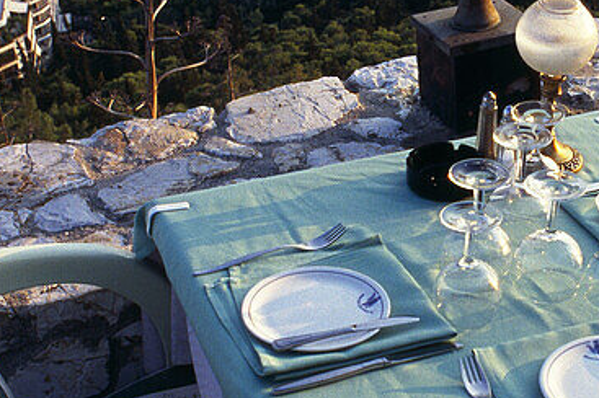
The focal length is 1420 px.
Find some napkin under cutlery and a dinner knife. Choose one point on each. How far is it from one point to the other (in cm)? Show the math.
Napkin under cutlery: at (359, 349), depth ≈ 161.2 cm
Dinner knife: at (361, 367), depth ≈ 159.6 cm
Difference in the image plane ≈ 1.8 cm
Depth difference = 161.2 − 159.6 = 1.6 cm
Total distance = √(difference in the image plane² + depth difference²) = √(1.8² + 1.6²) = 2.4 cm
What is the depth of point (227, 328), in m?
1.680
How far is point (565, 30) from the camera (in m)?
1.967
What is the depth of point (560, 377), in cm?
157.5
